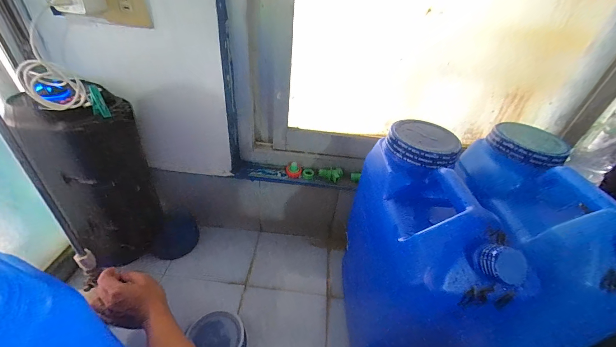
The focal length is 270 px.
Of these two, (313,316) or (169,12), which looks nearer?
(169,12)

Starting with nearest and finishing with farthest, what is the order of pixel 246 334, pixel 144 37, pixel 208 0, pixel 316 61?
1. pixel 208 0
2. pixel 144 37
3. pixel 246 334
4. pixel 316 61

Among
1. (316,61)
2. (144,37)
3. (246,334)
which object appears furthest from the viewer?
(316,61)

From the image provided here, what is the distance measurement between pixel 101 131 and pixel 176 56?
0.194m

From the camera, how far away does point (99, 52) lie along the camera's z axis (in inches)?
20.36

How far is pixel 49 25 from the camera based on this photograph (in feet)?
1.618

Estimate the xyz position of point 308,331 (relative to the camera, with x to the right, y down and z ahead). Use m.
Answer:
(0.001, 0.342, 0.582)

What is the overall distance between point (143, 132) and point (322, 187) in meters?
0.444

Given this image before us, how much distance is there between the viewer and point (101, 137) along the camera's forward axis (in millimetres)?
480

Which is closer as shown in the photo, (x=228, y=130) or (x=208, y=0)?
(x=208, y=0)

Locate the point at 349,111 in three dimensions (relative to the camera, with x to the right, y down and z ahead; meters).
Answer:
(0.110, -0.161, 0.704)

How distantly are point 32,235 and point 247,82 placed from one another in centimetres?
53.9

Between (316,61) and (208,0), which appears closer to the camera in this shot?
(208,0)

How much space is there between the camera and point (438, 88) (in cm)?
57.9

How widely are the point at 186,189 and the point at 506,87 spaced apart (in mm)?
779

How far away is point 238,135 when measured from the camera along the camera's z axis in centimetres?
65.2

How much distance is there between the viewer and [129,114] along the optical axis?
20.57 inches

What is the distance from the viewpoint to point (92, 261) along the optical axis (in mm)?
553

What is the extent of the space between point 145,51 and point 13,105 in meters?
0.218

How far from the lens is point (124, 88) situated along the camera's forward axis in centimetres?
56.3

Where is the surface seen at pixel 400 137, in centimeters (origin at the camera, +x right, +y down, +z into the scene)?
(15.5, -6.1, 45.0)

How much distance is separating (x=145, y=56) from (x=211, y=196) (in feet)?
1.145

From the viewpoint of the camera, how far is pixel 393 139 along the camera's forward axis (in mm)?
457
